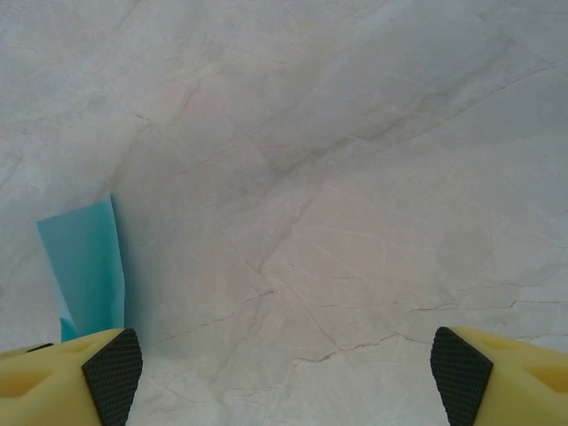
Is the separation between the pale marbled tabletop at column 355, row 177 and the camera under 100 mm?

No.

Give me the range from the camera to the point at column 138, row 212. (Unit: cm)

The point at column 138, row 212 sits about 30.2 cm away.

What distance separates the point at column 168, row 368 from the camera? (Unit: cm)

Close to 27.1 cm.

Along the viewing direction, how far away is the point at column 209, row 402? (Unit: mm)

Looks like 251 mm.

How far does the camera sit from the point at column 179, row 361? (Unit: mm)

Approximately 266 mm.

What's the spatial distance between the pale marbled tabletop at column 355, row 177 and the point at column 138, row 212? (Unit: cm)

Best guess: 19.1 cm.

